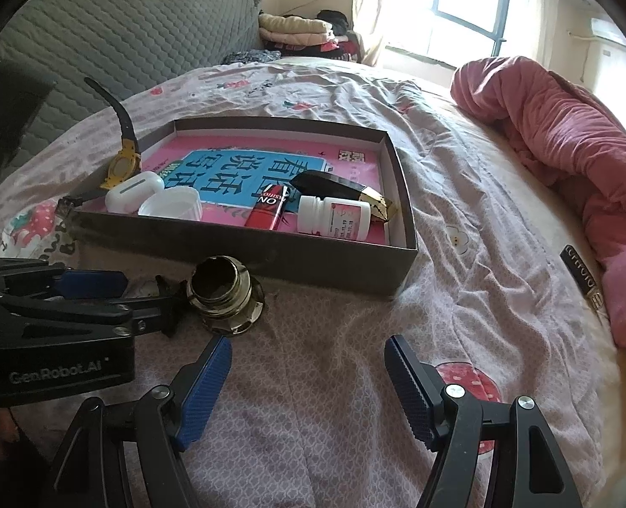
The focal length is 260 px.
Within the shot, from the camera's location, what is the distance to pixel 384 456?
0.09 m

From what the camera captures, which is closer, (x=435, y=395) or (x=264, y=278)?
(x=435, y=395)

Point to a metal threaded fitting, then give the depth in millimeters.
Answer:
[226, 298], 125 millimeters

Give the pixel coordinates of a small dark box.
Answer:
(582, 276)

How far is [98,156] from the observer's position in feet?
0.92

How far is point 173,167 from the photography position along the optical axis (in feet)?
0.85

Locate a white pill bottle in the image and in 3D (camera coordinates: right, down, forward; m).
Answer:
(336, 219), at (0.015, -0.022, 0.167)

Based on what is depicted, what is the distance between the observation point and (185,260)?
6.66 inches

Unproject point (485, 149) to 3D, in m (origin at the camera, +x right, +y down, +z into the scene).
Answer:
(0.399, -0.249, 0.476)

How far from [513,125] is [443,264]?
0.74 metres

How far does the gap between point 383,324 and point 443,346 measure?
4.0 centimetres

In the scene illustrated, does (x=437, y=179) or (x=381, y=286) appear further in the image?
(x=437, y=179)

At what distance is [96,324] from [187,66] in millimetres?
1262

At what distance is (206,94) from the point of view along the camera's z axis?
20.26 inches

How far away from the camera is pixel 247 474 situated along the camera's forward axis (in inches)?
3.30

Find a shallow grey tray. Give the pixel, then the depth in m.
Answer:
(336,271), 0.153 m

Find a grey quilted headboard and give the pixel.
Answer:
[124, 35]

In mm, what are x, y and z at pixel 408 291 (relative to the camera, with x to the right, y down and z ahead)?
(59, 22, 154)

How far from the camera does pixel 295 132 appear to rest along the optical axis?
1.037ft

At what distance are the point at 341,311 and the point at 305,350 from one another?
32mm

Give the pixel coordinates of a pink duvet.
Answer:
(569, 149)

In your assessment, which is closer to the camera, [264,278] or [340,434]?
[340,434]

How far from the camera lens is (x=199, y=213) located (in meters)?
0.18
